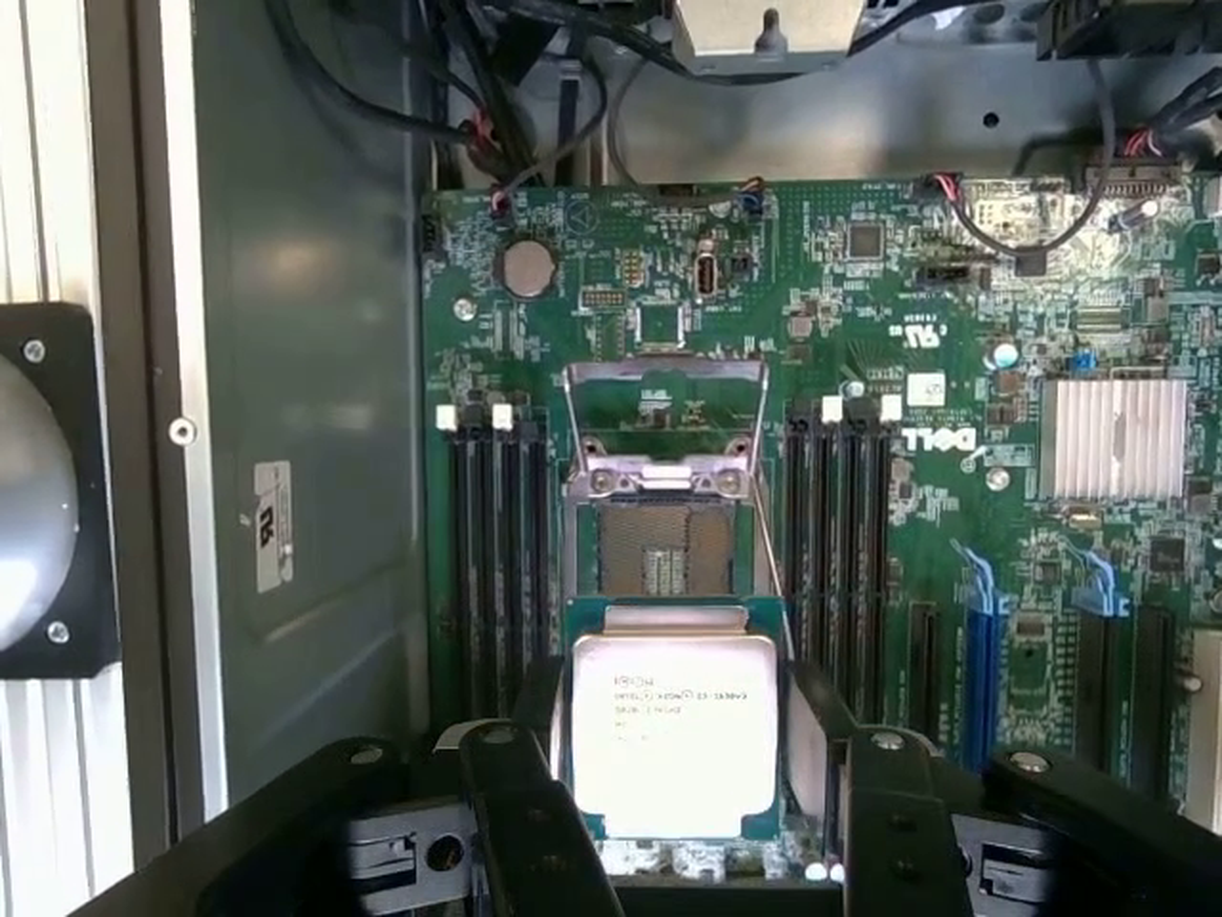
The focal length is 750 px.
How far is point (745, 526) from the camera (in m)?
0.275
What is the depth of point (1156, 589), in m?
0.269
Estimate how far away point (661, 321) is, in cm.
27.5
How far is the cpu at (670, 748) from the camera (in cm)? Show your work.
True size ≈ 4.4 cm
Opposite edges: (670, 602), (670, 839)
Apparent size = 839 − 602 = 237 px
Depth = focal length × true size / apparent size = 750 × 4.4 / 237 = 13.9 cm
